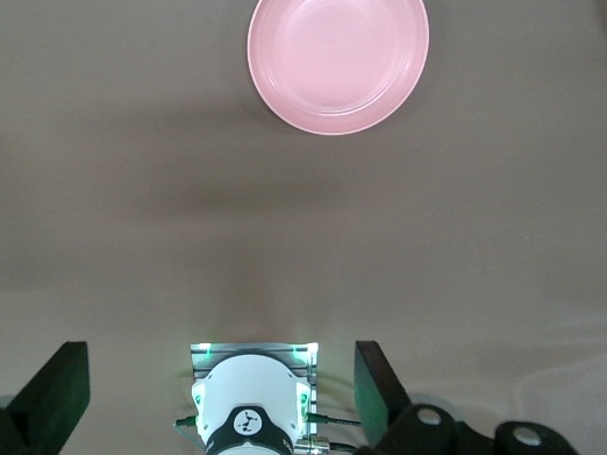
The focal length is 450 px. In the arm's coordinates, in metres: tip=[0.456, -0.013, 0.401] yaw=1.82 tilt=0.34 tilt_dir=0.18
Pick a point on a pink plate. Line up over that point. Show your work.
Pink plate: at (338, 40)
Where the gripper would land: (249, 89)
Offset right in the image ≈ 0.102 m
Offset up in the image ≈ 0.056 m
Image right, in the arm's axes = (cos(yaw), sin(yaw)) = (cos(1.82), sin(1.82)) = (-0.247, 0.969)
Image up, in the arm's axes = (-sin(yaw), cos(yaw)) = (-0.969, -0.247)
Move = offset right · image right + offset up · image up = 0.102 · (-0.247, 0.969) + 0.056 · (-0.969, -0.247) = (-0.079, 0.085) m
New position = tip + move = (0.456, -0.013) + (-0.079, 0.085) = (0.377, 0.072) m
Length of the move = √((-0.079)² + 0.085²) = 0.116 m
Lined up to begin with (within 0.02 m)? 0.116 ≥ 0.02, so no
